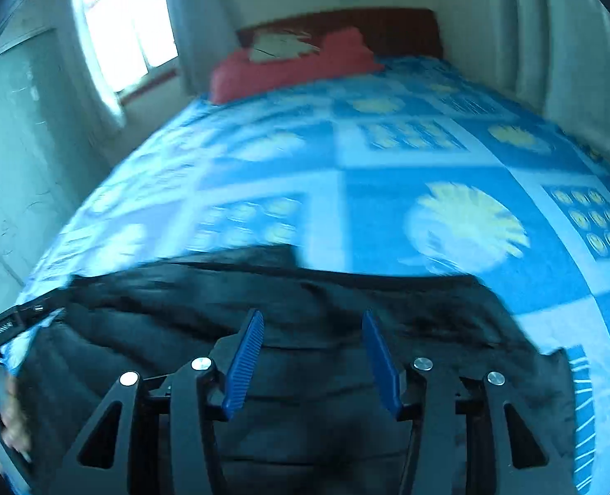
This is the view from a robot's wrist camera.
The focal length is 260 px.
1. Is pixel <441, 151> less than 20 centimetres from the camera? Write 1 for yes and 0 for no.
0
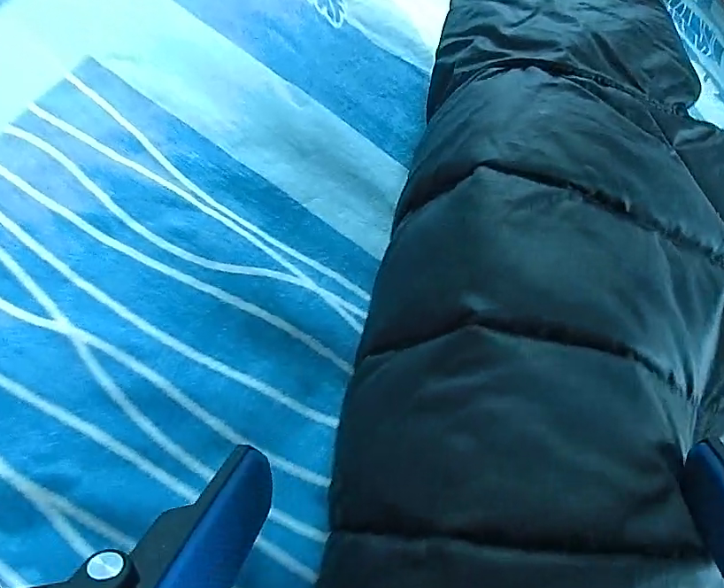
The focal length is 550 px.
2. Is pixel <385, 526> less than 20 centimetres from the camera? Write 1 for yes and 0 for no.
1
